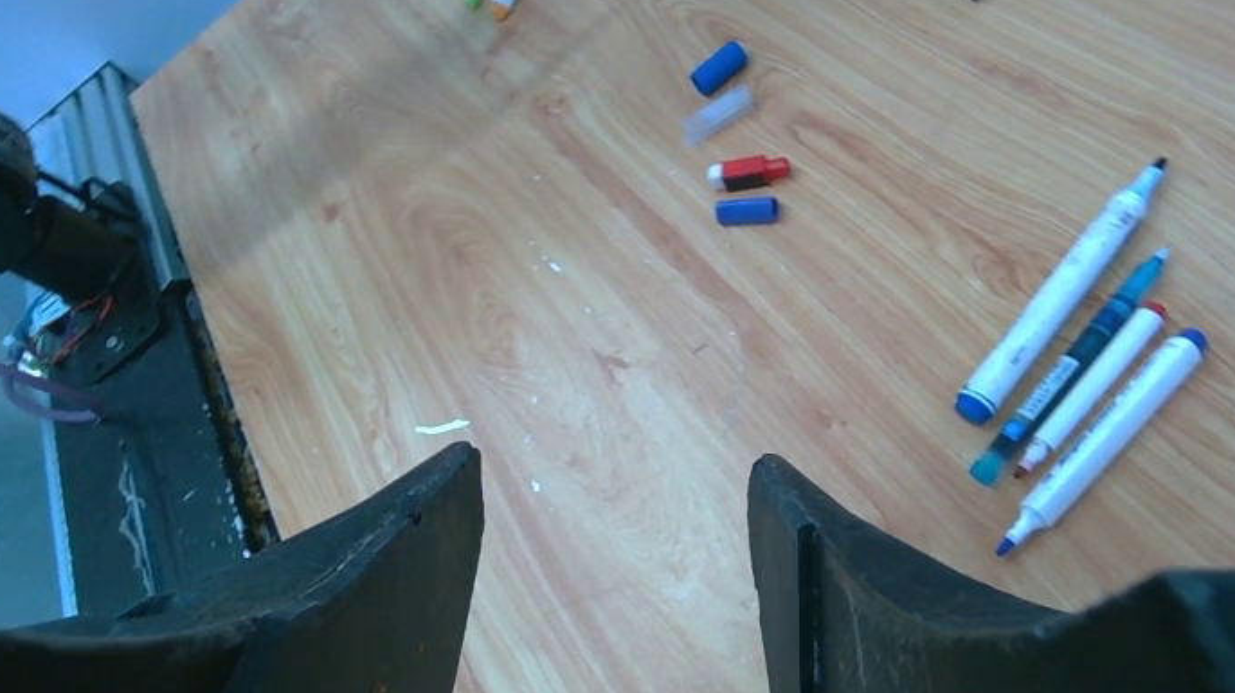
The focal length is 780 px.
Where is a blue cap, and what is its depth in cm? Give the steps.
Position in the image: (717, 71)
Endpoints: (696, 88), (741, 49)
Size in the image = √((741 − 696)² + (88 − 49)²) = 60 px
Actual size ≈ 3.2 cm
Distance = focal length × actual size / size in the image = 780 × 3.2 / 60 = 41.6 cm
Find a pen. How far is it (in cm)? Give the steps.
Position in the image: (1115, 314)
Endpoints: (977, 480), (1168, 250)
Size in the image = √((1168 − 977)² + (480 − 250)²) = 299 px
Actual size ≈ 12.0 cm
Distance = focal length × actual size / size in the image = 780 × 12.0 / 299 = 31.3 cm
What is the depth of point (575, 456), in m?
0.374
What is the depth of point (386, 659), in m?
0.093
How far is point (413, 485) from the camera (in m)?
0.119
